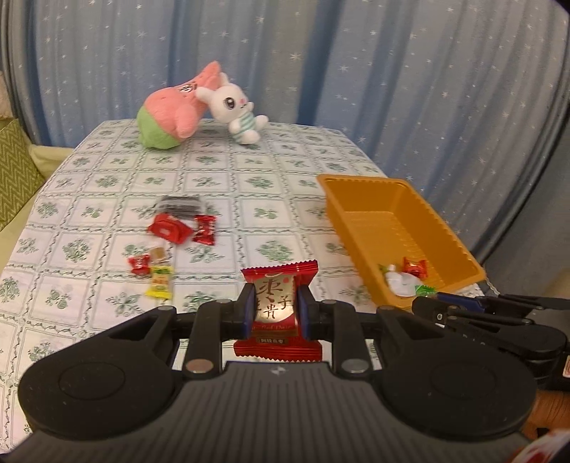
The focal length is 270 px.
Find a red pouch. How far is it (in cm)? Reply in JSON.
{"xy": [167, 228], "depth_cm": 35.6}
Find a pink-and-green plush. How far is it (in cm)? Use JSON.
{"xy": [171, 114], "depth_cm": 49.2}
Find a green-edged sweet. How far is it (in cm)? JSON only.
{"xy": [425, 290], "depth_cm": 20.9}
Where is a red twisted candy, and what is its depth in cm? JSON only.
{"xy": [205, 230], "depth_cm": 37.4}
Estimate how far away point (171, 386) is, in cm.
5.0
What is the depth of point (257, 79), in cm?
79.2
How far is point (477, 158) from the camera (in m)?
0.936
